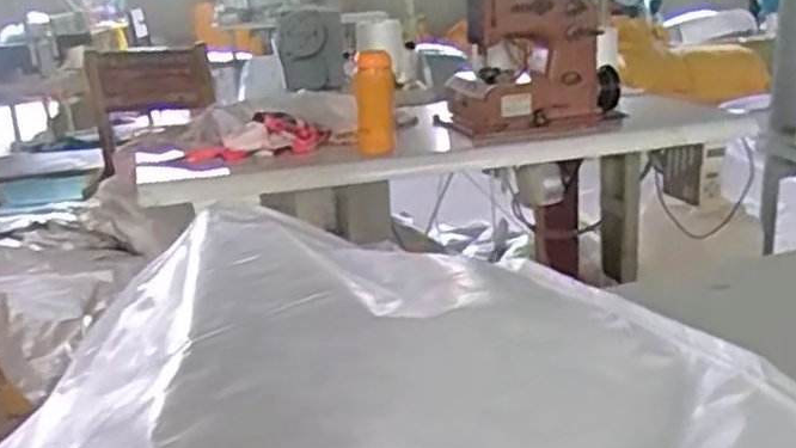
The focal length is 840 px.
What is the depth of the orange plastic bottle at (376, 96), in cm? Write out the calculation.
Endpoints: (373, 49), (375, 156)
True size ≈ 19.0 cm
Size in pixels = √((375 - 373)² + (156 - 49)²) = 107 px
Depth = focal length · true size / size in pixels = 840 · 19.0 / 107 = 149.2 cm
